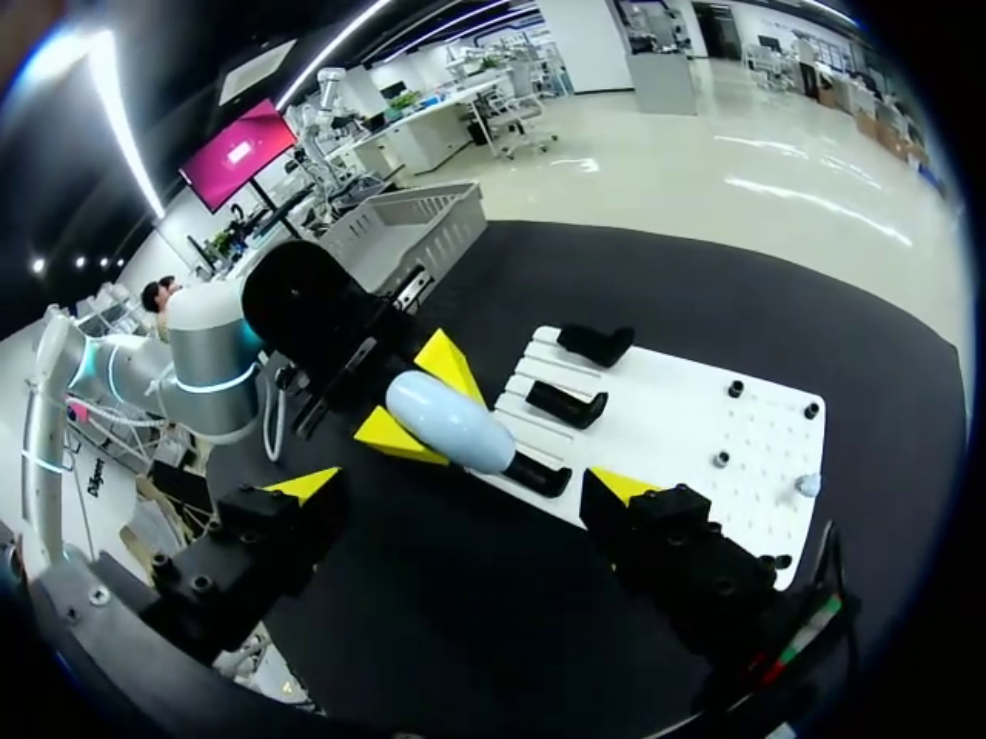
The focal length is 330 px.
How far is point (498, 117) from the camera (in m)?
2.512
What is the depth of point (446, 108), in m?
3.087
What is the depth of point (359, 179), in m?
2.501
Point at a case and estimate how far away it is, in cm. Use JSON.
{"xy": [450, 422], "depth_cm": 11.5}
